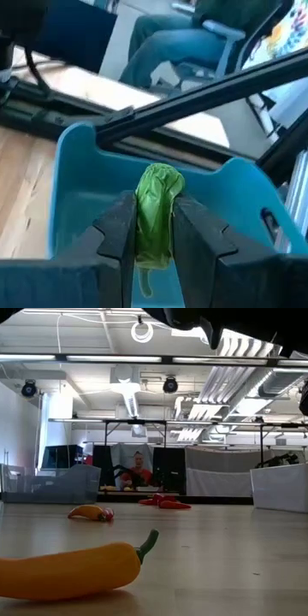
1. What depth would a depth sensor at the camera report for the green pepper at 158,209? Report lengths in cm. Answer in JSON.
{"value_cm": 10}
